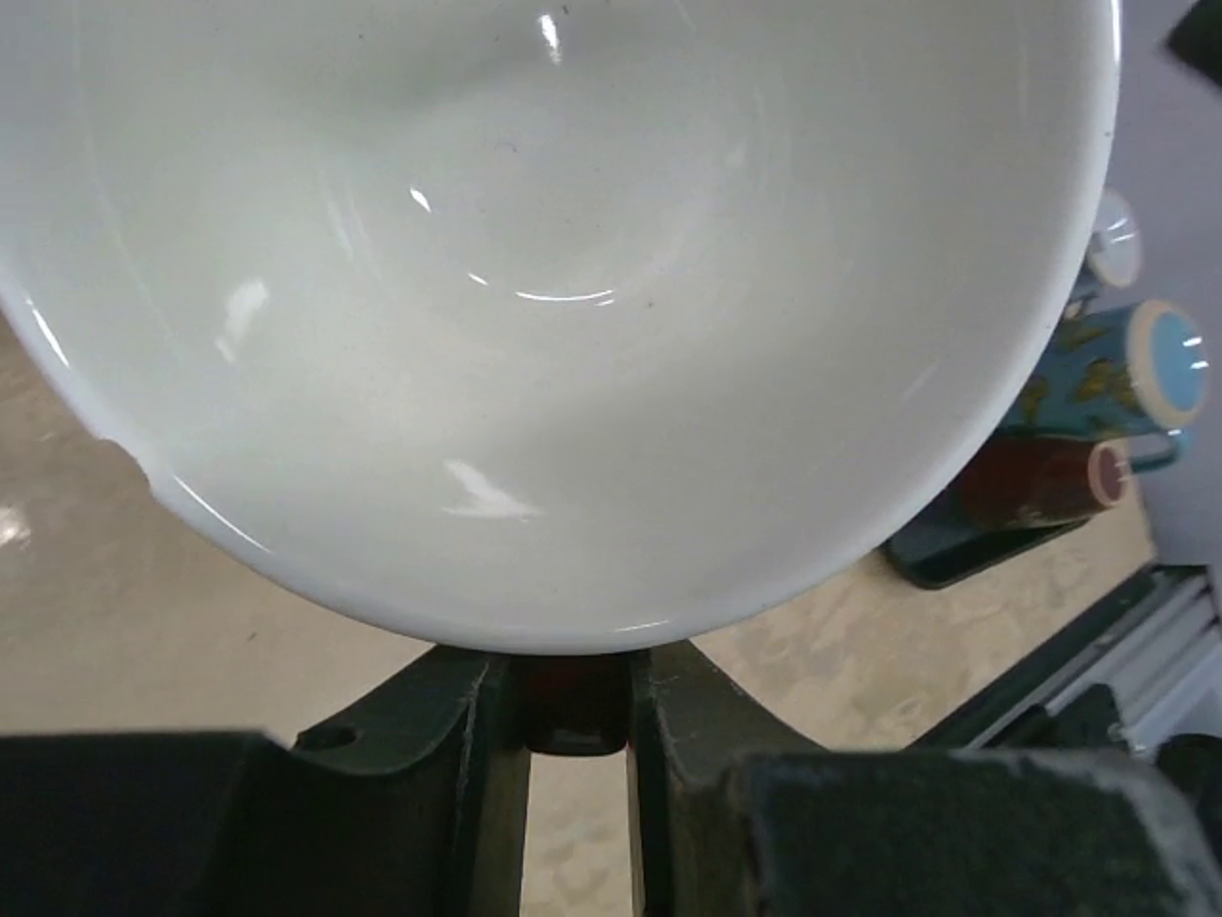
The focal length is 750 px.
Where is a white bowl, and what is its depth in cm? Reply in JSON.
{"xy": [562, 325], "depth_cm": 13.8}
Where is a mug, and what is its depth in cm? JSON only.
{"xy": [1024, 482], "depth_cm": 48.7}
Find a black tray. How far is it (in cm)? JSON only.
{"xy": [940, 549], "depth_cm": 50.6}
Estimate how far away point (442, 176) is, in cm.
13.5
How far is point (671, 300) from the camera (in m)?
0.136
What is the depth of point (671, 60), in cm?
12.9
